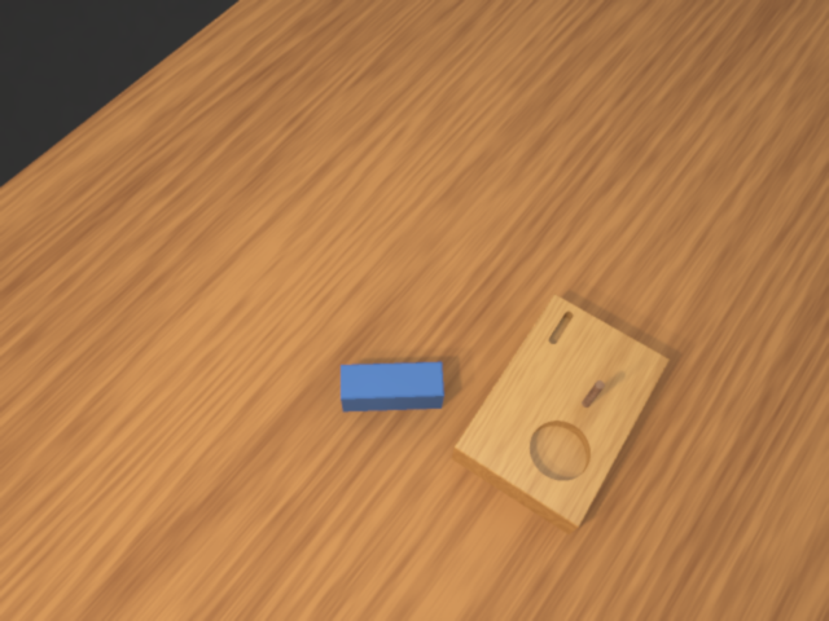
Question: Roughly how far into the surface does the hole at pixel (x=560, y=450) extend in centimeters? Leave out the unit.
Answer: 1

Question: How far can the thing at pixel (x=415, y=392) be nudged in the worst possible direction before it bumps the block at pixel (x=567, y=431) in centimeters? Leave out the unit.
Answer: 2

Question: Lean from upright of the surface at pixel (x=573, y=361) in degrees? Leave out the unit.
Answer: 90

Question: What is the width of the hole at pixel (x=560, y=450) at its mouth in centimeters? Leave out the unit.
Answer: 3

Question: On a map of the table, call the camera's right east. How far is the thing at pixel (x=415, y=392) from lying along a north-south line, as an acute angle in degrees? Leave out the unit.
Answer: 84

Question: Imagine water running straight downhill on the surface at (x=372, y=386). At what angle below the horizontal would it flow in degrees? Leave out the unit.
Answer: 0

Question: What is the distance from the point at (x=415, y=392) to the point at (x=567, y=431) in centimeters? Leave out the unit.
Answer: 8

